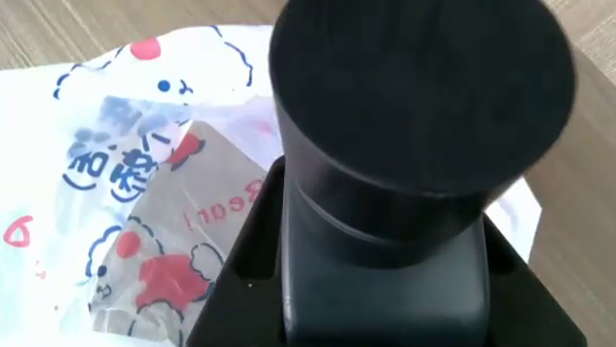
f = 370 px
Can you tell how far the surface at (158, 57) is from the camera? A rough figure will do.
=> 190 millimetres
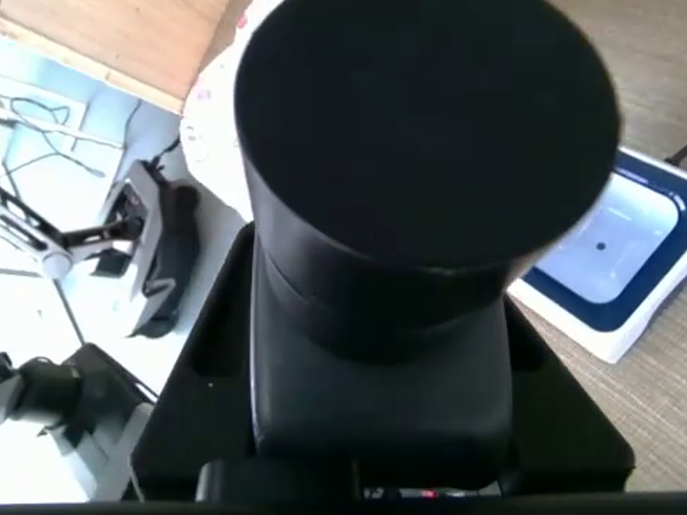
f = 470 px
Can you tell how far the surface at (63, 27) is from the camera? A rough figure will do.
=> 537 millimetres
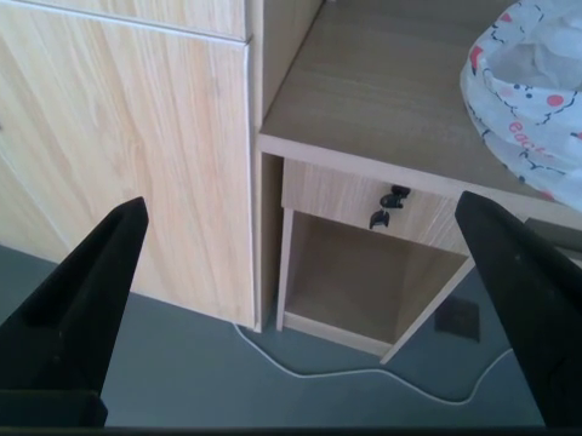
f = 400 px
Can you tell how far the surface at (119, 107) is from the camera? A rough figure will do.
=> 482 millimetres
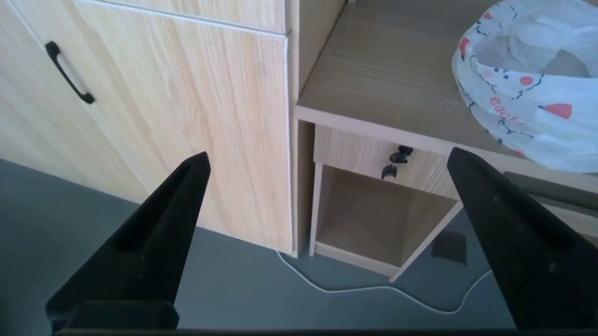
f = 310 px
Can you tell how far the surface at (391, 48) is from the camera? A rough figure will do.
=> 549 millimetres
